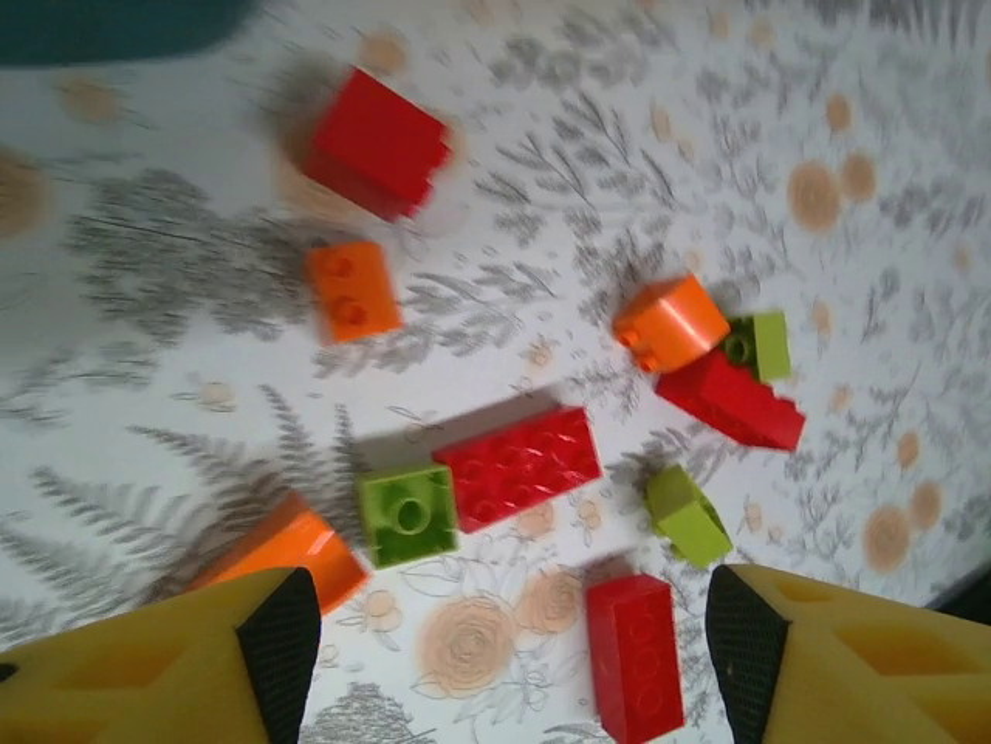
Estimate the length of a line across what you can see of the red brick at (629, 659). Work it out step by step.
Real size ≈ 3.7 cm
Endpoints: (590, 664), (677, 655)
Size in pixels = √((677 − 590)² + (664 − 655)²) = 87 px
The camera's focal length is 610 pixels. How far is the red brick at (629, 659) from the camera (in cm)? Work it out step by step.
Distance = focal length × real size ÷ size in pixels = 610 × 3.7 ÷ 87 = 25.9 cm
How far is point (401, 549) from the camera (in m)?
0.214
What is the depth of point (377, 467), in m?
0.232
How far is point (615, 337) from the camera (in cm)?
27.7
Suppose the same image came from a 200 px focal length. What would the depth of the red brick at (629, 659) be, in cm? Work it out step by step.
Distance = focal length × real size ÷ size in pixels = 200 × 3.7 ÷ 87 = 8.5 cm
